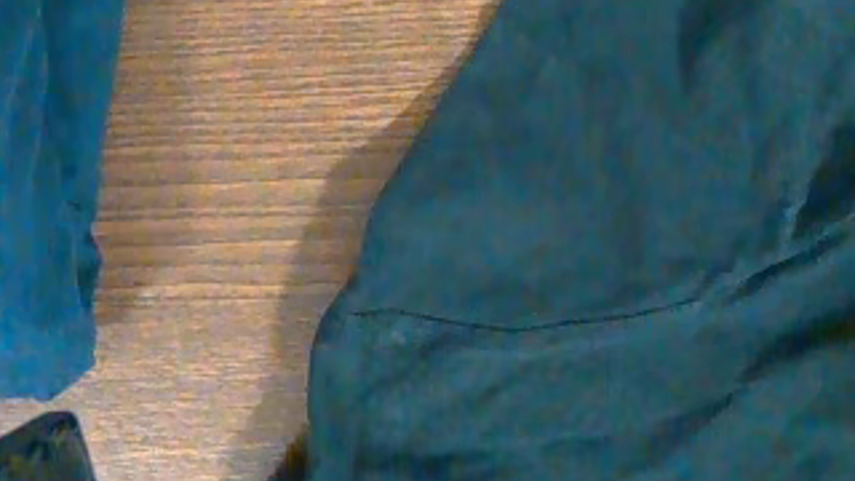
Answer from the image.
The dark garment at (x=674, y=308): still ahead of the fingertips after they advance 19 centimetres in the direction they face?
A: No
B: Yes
A
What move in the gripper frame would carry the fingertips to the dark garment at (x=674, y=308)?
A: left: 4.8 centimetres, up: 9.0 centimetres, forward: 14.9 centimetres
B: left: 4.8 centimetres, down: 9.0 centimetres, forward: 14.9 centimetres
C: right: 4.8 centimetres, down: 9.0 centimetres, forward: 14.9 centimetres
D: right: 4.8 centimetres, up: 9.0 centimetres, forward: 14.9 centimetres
C
